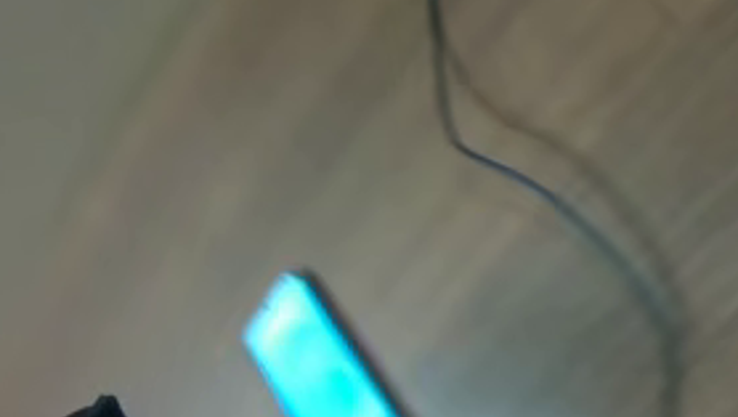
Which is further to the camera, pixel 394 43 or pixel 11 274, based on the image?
pixel 11 274

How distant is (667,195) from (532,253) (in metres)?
0.090

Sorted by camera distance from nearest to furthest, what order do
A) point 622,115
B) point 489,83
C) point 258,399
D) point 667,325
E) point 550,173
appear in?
point 667,325
point 622,115
point 550,173
point 489,83
point 258,399

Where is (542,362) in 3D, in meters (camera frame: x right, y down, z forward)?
(0.098, 0.085, 0.477)

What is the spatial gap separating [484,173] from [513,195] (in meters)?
0.026

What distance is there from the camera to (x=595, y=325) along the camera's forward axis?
454 mm

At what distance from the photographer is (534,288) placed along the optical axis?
48.6 cm

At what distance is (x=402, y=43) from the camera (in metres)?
0.588

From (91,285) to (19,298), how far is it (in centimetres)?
12.7

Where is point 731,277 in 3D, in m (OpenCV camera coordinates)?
(0.178, 0.035, 0.402)

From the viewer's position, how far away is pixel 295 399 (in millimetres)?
605

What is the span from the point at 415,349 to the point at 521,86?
17.4 centimetres

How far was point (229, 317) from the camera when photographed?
2.229ft

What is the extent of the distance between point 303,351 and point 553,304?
0.196 m

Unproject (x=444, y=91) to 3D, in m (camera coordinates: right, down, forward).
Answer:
(0.050, -0.075, 0.554)

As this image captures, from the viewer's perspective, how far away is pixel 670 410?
0.419 m

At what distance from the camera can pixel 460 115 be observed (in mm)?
542

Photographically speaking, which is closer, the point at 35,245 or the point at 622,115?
the point at 622,115

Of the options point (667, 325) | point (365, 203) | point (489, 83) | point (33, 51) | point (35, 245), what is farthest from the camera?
point (35, 245)

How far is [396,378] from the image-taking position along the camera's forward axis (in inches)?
21.77

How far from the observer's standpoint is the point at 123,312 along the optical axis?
782 millimetres

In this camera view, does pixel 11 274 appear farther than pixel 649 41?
Yes

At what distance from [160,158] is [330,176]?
215mm
